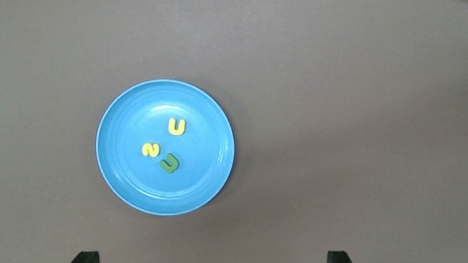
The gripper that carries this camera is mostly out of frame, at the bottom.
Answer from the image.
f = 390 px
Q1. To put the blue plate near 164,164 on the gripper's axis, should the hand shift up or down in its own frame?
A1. down

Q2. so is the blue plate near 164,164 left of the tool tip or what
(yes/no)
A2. yes

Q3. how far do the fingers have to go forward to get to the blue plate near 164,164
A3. 0.397 m

